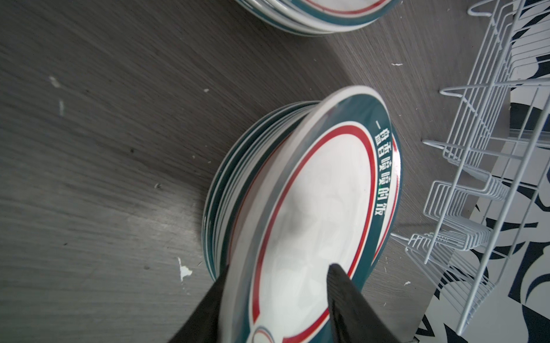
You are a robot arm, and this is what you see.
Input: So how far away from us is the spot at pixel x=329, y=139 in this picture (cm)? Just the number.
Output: 12.5
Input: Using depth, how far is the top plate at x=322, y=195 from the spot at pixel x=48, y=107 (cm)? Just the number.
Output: 15.5
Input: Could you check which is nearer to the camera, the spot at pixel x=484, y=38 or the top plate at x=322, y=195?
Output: top plate at x=322, y=195
